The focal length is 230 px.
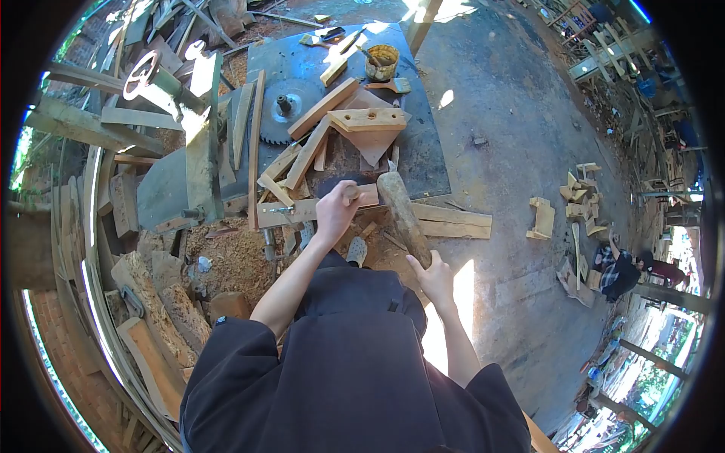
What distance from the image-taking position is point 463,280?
5.049ft

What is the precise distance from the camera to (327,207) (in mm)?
512

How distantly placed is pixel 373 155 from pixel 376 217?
0.813 meters

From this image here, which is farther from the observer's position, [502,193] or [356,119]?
[502,193]

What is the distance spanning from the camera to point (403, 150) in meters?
0.763

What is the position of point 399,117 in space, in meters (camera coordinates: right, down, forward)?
(0.112, -0.363, 0.653)

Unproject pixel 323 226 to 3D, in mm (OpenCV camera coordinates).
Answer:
(-90, -18, 521)

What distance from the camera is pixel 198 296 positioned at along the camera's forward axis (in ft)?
4.769

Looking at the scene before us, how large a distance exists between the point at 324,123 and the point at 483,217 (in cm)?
130.5

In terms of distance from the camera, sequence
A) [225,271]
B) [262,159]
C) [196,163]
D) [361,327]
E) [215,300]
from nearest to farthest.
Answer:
[361,327] < [196,163] < [262,159] < [215,300] < [225,271]

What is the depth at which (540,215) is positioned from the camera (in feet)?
4.565

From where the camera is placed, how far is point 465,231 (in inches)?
58.98

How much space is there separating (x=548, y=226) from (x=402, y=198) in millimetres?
1561

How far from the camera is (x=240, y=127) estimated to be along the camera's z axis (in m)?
0.729

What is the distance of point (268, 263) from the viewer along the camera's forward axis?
151.2 centimetres

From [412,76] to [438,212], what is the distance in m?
0.940

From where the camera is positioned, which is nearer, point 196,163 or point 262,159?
point 196,163

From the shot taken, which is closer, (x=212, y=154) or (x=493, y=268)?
(x=212, y=154)

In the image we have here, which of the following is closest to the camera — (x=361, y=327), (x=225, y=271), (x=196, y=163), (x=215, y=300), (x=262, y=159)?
(x=361, y=327)

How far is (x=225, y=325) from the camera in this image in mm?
351

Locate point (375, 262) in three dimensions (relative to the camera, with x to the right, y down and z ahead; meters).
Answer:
(0.078, 0.184, 1.511)

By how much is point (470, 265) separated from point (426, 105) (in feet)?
3.899

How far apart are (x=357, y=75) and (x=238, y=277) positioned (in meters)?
1.456
